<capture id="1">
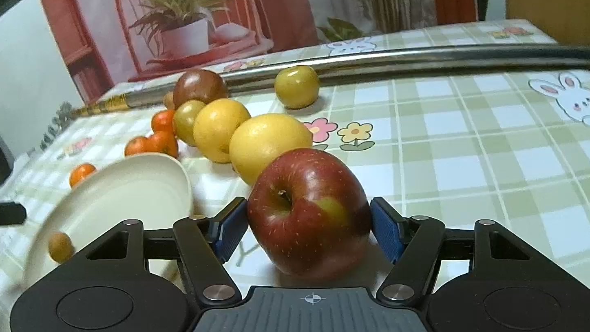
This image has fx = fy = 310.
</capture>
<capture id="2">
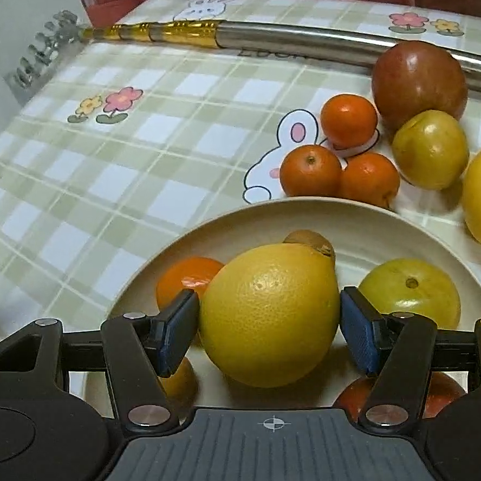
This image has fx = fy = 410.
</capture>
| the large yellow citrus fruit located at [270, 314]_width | 46 millimeters |
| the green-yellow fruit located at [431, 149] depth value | 209 millimeters |
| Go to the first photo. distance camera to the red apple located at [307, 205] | 113 millimeters |
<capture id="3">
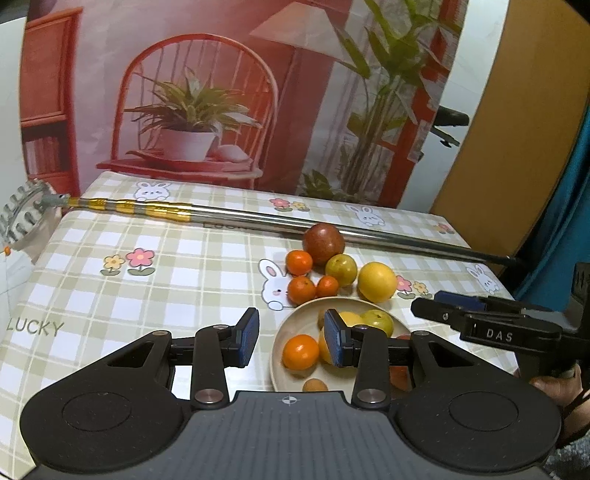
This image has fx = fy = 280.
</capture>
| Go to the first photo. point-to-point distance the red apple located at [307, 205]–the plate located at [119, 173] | 248 millimeters |
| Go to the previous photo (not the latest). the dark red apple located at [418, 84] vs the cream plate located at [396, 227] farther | The dark red apple |
